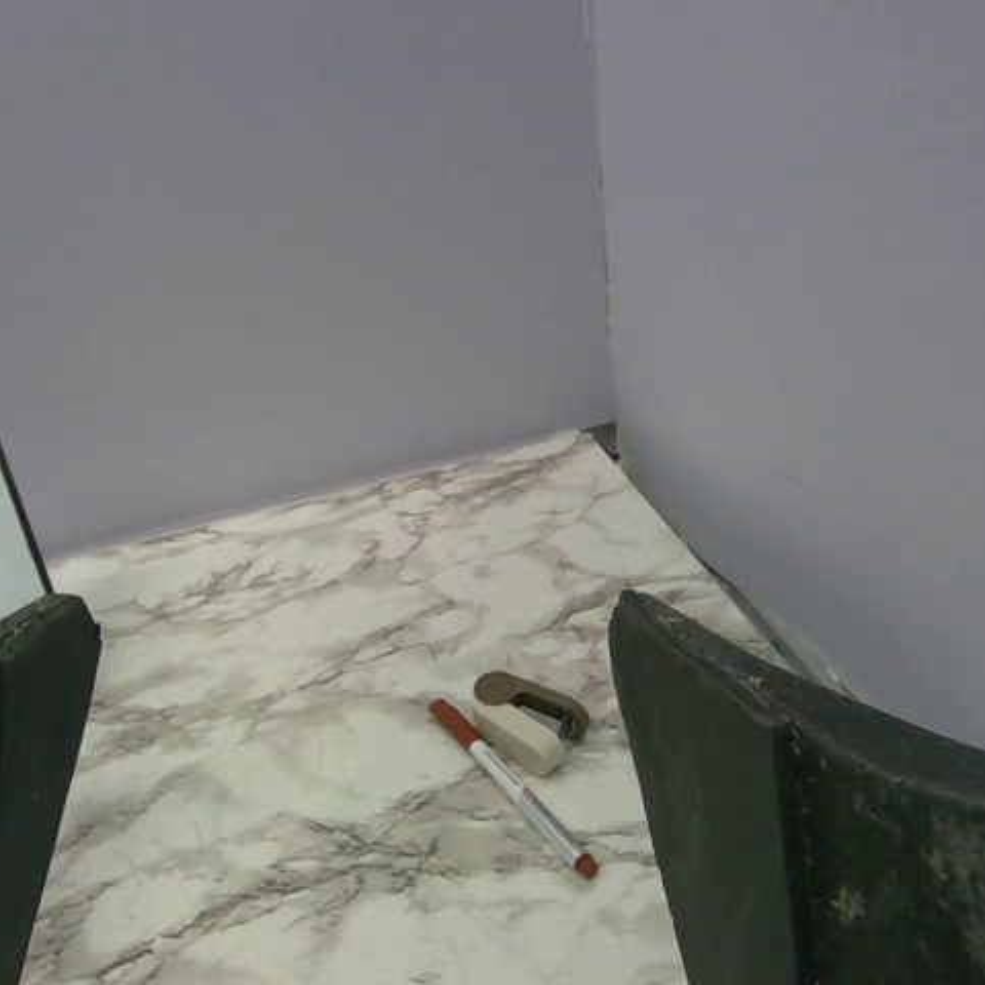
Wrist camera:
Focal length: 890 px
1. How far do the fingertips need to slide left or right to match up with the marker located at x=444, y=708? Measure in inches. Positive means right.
+1.7
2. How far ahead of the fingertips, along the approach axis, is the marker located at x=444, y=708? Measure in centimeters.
16.4
